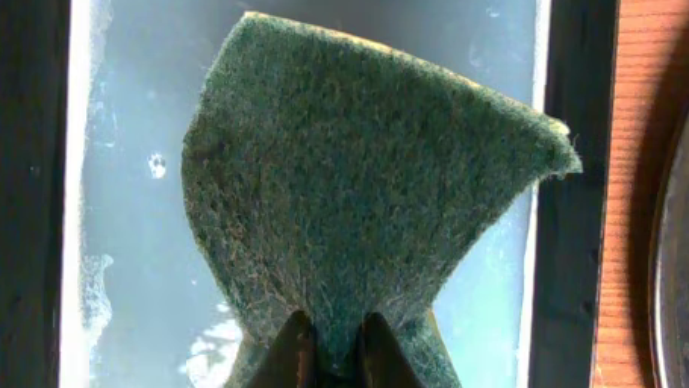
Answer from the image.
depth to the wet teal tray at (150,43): 0.178 meters
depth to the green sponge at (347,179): 0.086 meters
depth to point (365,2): 0.179 meters
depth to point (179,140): 0.182 meters
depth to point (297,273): 0.089 meters
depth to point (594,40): 0.170 meters
